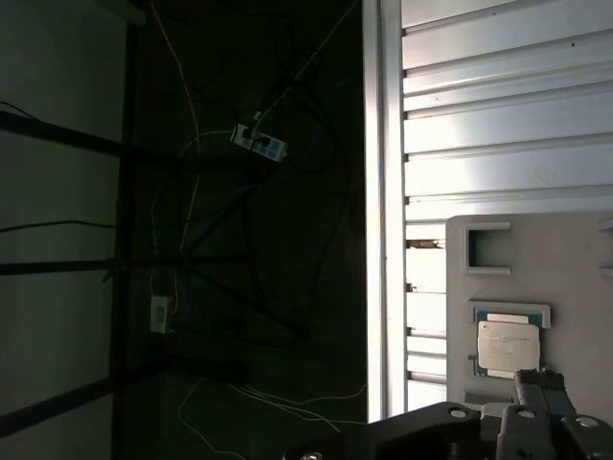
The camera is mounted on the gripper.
measured depth of the cpu located at (508, 345) (mm): 291
deeper of the spot at (586, 48) and the spot at (35, 156): spot at (35, 156)
greater camera distance (the spot at (414, 167), the spot at (283, 162)): spot at (283, 162)
the spot at (110, 150) distance to camera (mm): 1442
the spot at (298, 53) distance from lens (mm): 1275
the spot at (586, 120) z distance from camera (mm): 282
distance from the cpu located at (508, 345) to the spot at (110, 150) (mm): 1518
